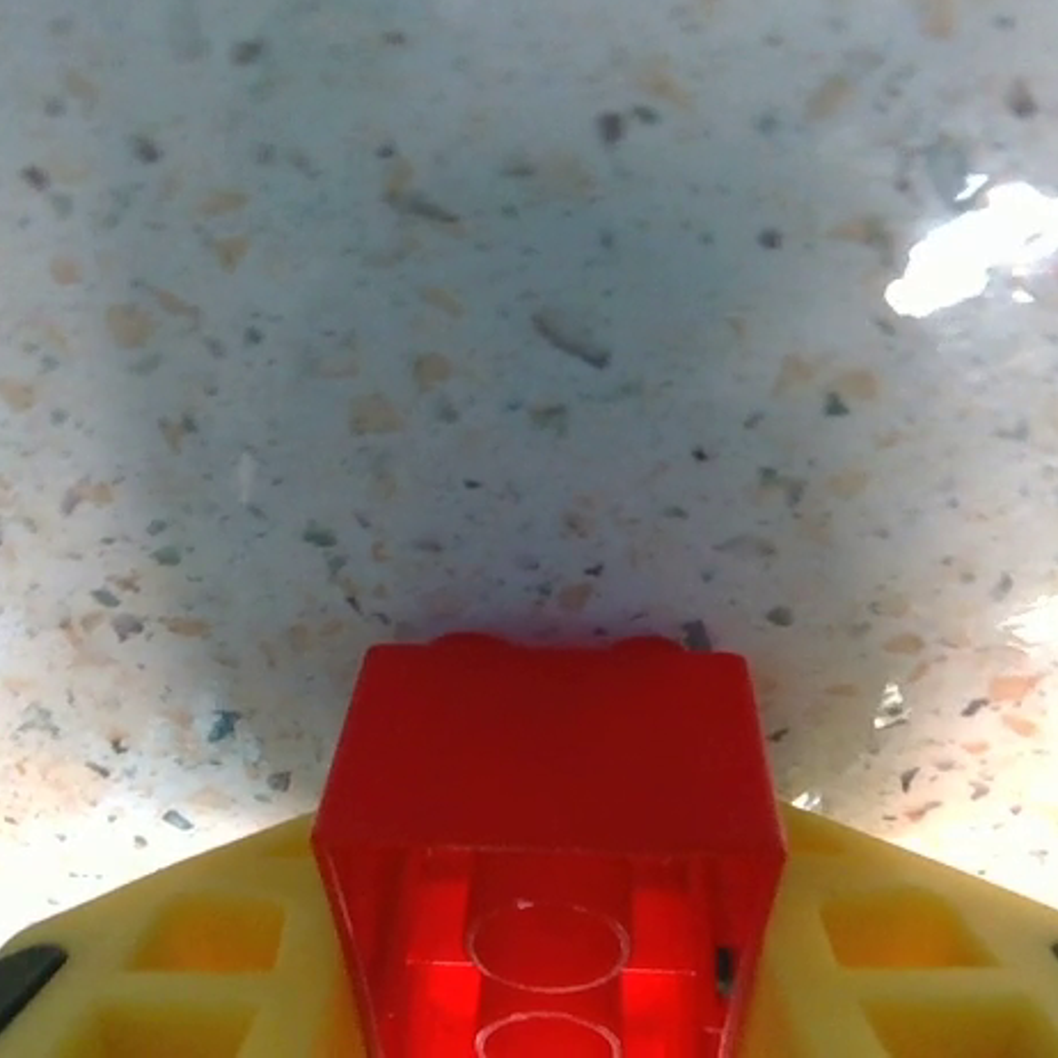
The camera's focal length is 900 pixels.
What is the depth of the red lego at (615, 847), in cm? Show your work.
Actual span ~ 3.2 cm
Edge pixels: (314, 847), (782, 847)
Span in pixels = 782 - 314 = 468 px
Distance from the camera = focal length * actual span / span in pixels = 900 * 3.2 / 468 = 6.2 cm
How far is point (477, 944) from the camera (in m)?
0.073
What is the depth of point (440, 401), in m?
0.068
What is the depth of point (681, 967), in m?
0.070
